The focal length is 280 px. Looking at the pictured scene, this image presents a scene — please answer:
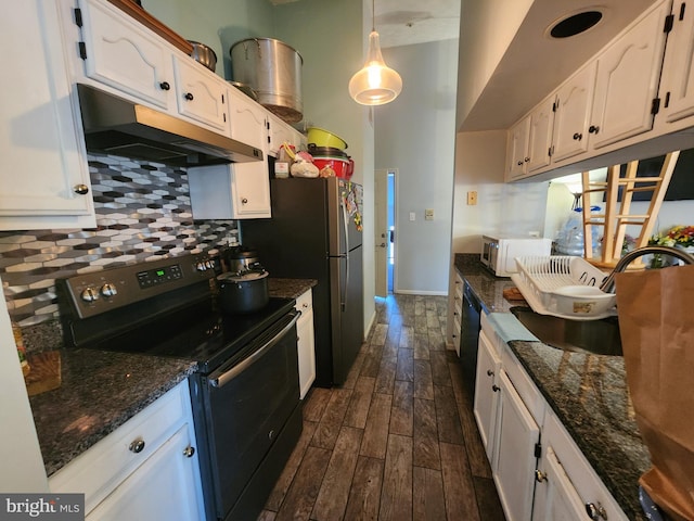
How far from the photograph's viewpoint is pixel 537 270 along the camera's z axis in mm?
1795

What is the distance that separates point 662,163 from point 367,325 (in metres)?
2.59

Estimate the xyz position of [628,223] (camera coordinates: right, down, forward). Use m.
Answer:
(1.76, -0.23, 1.77)

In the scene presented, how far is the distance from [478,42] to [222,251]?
2080mm

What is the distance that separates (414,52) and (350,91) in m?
2.98

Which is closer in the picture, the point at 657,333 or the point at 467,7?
the point at 657,333

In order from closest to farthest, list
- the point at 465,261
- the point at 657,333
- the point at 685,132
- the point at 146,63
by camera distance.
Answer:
the point at 657,333
the point at 685,132
the point at 146,63
the point at 465,261

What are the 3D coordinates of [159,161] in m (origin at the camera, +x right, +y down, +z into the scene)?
(-0.98, -0.52, 1.49)

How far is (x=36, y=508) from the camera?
554 millimetres

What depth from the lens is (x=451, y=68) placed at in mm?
3941

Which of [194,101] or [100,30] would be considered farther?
[194,101]

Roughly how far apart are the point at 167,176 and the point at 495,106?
6.78ft

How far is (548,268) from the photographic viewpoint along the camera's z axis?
1.79 metres

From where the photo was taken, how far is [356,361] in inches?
105

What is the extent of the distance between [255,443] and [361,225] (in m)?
1.89

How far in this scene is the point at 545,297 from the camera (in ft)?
4.43

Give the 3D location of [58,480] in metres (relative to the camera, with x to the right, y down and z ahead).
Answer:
(-0.62, 0.47, 0.61)

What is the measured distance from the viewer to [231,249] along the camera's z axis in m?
1.99

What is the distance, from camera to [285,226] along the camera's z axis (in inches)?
80.9

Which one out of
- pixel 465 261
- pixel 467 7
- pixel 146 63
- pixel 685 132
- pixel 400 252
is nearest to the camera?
pixel 685 132

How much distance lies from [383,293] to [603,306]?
11.2ft

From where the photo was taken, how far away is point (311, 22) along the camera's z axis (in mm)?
2543

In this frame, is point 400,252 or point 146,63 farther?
point 400,252
